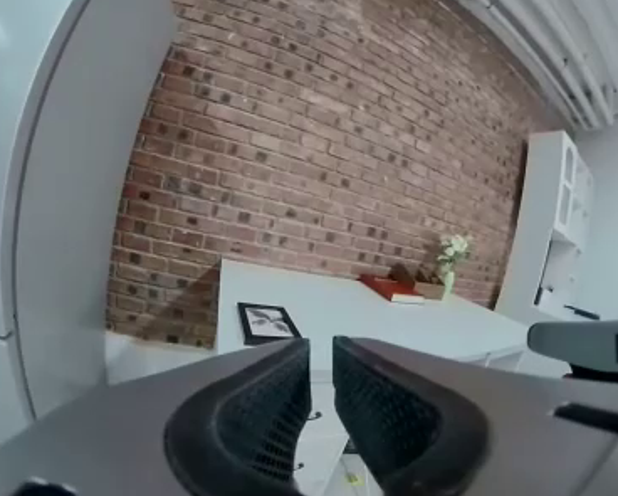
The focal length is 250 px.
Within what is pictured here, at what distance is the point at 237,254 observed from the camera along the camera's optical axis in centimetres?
92.9

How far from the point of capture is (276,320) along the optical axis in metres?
0.524

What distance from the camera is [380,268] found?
1146mm

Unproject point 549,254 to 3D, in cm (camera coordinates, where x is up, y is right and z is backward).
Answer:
(-10.0, 187.9, -152.5)

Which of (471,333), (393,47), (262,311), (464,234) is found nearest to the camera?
(262,311)

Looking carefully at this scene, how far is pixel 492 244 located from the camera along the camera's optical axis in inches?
55.70

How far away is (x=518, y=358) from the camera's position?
0.855 metres

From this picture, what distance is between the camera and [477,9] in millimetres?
1039

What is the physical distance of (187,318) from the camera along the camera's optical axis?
91.9 cm

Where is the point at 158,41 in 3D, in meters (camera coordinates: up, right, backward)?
(0.594, -0.454, -0.543)

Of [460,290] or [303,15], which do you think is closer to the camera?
[303,15]

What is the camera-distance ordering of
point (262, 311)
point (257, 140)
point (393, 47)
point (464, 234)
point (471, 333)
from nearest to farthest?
1. point (262, 311)
2. point (471, 333)
3. point (257, 140)
4. point (393, 47)
5. point (464, 234)

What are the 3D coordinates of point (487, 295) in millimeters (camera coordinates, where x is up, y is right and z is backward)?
(-344, 1205, -1498)

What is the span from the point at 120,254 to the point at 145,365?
0.447 meters

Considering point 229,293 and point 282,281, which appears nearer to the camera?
point 229,293

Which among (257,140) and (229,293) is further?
(257,140)

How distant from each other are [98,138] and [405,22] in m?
1.382

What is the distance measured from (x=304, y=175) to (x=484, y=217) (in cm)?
115.7

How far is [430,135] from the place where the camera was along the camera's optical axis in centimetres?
109.3

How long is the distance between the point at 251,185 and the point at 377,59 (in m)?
0.798

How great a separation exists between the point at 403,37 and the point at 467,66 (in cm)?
48.8

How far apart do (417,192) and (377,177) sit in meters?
0.244

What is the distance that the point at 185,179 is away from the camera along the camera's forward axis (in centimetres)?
81.5
